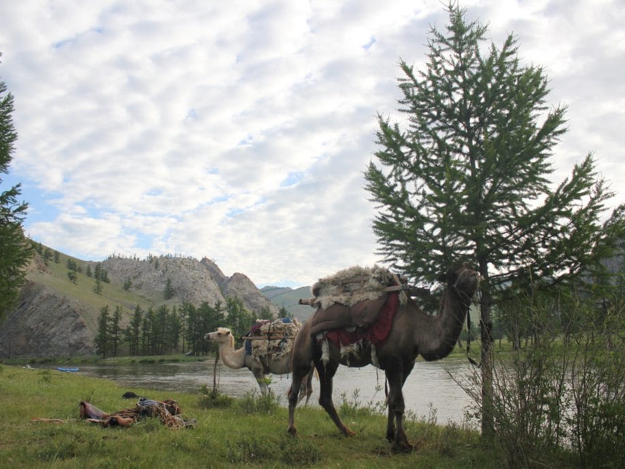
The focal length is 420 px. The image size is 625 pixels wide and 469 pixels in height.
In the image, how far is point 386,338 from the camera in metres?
7.69

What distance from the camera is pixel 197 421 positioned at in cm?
900

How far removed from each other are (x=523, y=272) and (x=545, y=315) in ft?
8.28

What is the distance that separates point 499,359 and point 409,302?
2268 mm

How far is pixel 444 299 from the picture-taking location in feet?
23.6

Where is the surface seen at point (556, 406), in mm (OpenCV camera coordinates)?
(3331, 2350, 5753)

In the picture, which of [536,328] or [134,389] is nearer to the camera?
[536,328]

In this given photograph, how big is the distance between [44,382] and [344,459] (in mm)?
18843

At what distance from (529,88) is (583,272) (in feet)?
12.1

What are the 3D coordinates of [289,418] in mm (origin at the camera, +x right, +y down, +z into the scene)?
(-455, 3700, 8391)

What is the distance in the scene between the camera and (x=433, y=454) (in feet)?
23.2

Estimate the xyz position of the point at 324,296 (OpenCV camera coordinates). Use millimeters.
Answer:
(251, 1342, 8966)

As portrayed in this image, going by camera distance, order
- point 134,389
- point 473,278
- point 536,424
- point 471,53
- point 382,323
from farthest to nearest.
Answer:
1. point 134,389
2. point 471,53
3. point 382,323
4. point 473,278
5. point 536,424

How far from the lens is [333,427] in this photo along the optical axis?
9.67 metres

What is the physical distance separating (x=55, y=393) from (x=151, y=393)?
5163 millimetres

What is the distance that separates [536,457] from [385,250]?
450 cm

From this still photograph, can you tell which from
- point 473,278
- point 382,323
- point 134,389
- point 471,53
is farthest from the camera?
point 134,389

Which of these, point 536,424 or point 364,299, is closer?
point 536,424

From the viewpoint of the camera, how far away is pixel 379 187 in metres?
8.72

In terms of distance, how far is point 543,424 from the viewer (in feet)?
19.5

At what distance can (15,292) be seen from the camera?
12341 millimetres

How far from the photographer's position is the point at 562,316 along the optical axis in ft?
23.3

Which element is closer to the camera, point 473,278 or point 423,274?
point 473,278
